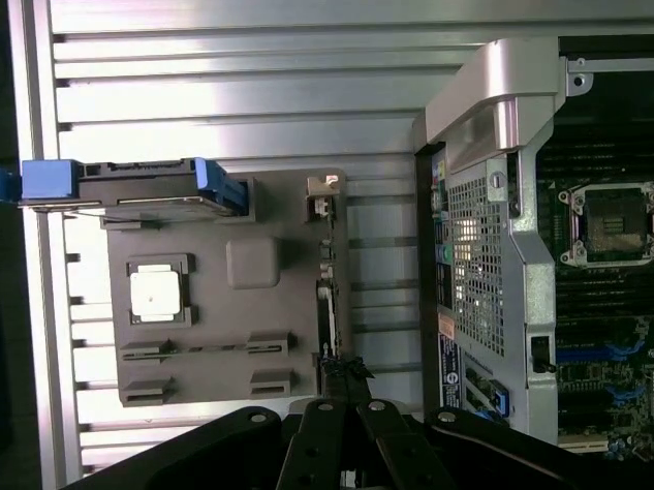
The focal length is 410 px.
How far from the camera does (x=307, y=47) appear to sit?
374 millimetres

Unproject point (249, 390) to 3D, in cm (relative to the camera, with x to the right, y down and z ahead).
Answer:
(-6.8, 12.8, 35.5)

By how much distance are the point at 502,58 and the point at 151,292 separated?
31.4cm

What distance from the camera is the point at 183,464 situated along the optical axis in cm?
8.2

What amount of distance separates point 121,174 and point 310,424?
0.18 m

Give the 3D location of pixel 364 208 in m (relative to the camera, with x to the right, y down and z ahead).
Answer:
(0.035, -0.034, 0.379)

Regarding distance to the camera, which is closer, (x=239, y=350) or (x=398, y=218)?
(x=239, y=350)

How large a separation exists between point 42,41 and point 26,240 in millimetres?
182

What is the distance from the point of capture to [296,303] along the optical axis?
0.37m

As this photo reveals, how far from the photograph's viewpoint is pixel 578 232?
0.36 meters

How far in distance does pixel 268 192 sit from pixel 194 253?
8.6cm

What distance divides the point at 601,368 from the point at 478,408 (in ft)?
0.46

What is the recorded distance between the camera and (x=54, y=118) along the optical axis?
0.37 meters

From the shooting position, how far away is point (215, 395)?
1.212 ft

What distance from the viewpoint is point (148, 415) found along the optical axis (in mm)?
378

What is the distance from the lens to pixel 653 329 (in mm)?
372

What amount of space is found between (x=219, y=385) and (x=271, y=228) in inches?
5.92

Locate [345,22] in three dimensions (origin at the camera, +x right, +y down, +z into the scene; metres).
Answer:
(0.017, -0.205, 0.375)

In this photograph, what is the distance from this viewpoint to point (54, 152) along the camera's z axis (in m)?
0.37

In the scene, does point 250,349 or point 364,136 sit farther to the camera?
point 364,136

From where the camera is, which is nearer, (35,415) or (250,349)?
(250,349)
